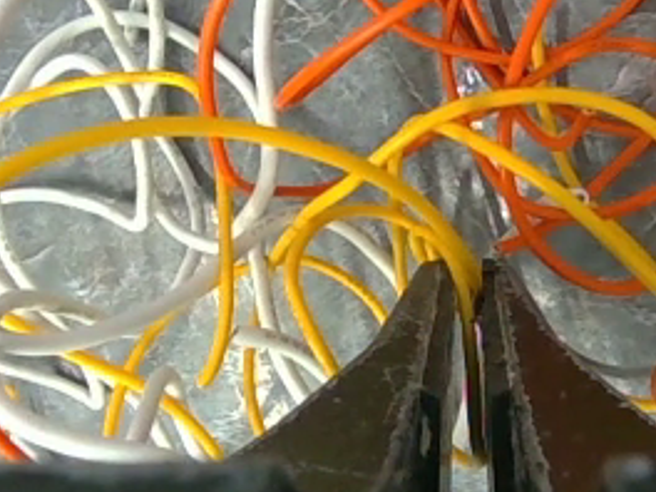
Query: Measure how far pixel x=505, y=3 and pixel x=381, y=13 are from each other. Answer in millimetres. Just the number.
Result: 21
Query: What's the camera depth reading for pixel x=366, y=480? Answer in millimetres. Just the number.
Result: 75
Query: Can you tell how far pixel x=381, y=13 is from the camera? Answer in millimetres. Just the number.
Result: 159
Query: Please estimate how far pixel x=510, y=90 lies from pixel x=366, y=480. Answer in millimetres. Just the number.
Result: 77
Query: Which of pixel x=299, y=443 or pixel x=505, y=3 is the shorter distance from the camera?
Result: pixel x=299, y=443
